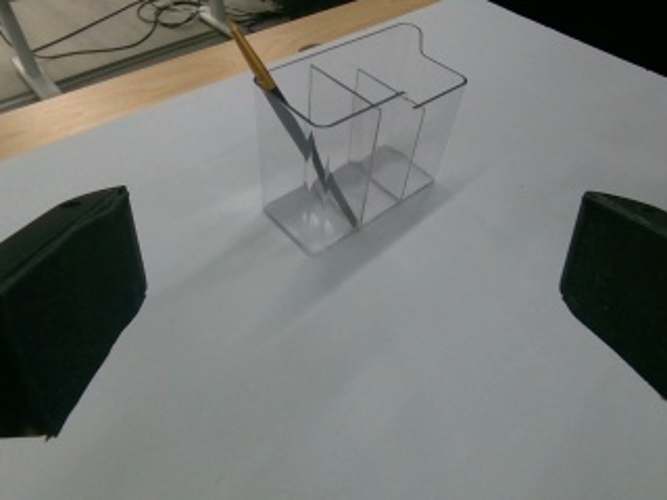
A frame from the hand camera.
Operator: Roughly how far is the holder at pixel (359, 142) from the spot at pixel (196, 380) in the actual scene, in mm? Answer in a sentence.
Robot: A straight line from the holder at pixel (359, 142) to the spot at pixel (196, 380) would be 154 millimeters long.
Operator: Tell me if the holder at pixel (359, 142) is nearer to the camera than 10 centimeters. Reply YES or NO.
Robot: NO
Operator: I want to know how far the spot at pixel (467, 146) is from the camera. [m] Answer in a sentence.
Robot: From the lens, the spot at pixel (467, 146) is about 0.389 meters away.
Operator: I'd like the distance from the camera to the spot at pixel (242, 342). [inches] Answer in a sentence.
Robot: The distance from the camera to the spot at pixel (242, 342) is 10.0 inches.
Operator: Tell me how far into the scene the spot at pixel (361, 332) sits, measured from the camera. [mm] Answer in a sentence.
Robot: The camera sees the spot at pixel (361, 332) at a depth of 264 millimeters.
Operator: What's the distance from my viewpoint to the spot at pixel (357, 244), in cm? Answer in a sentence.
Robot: The estimated depth of the spot at pixel (357, 244) from the camera is 30.8 centimeters.
